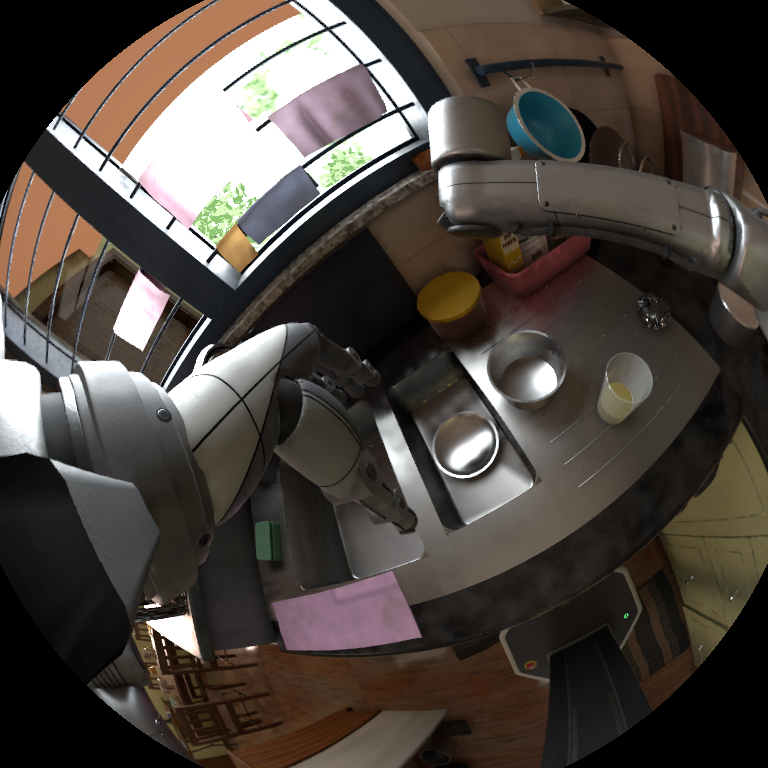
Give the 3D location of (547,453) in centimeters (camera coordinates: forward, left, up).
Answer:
(30.4, -23.3, -9.9)

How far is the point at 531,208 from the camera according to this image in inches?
5.27

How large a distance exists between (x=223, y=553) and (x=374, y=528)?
39.2cm

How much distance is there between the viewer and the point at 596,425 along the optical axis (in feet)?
0.90

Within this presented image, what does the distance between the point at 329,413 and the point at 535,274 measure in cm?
48.1

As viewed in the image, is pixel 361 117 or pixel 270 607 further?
pixel 270 607

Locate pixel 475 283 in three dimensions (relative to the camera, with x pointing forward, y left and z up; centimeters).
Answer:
(42.4, -16.8, 18.5)

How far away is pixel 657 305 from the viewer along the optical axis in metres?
0.24

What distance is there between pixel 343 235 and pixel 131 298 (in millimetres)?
478

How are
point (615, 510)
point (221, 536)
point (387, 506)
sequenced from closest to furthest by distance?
point (387, 506), point (615, 510), point (221, 536)

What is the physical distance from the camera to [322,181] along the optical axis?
496.5 centimetres

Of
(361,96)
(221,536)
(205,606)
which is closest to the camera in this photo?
(361,96)

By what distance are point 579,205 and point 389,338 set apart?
1.627 ft

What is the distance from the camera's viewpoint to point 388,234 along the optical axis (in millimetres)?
417

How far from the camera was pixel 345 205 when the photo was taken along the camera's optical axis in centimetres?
38.5

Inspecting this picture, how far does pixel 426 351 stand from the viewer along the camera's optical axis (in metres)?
0.51

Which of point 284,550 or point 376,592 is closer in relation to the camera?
point 376,592

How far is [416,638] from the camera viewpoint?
0.829 ft

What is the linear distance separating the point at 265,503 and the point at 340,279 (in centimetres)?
56.4

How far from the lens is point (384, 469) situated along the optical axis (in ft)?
2.10

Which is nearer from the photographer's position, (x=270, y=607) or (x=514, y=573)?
(x=514, y=573)

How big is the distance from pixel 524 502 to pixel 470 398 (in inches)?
10.78

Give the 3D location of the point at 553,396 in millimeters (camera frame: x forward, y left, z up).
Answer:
(333, -261, -19)
